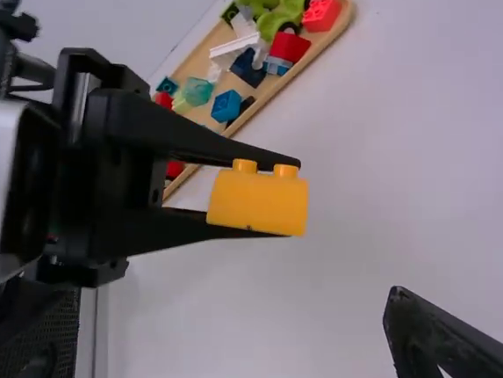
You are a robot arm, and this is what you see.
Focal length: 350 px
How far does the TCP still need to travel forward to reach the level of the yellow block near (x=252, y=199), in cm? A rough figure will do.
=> 4
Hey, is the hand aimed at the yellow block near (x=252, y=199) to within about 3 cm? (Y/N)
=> Y
